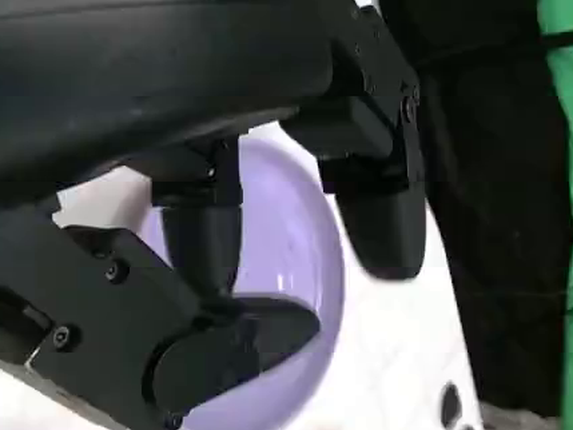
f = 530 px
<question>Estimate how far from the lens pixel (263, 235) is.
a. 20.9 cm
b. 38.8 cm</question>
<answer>b.</answer>
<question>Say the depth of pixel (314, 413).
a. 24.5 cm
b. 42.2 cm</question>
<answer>b.</answer>
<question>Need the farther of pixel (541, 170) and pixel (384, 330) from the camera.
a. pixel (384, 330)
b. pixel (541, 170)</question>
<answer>b.</answer>
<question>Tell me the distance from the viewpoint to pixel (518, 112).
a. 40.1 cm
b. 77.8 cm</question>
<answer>b.</answer>
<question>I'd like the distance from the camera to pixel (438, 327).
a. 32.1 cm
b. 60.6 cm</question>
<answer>b.</answer>
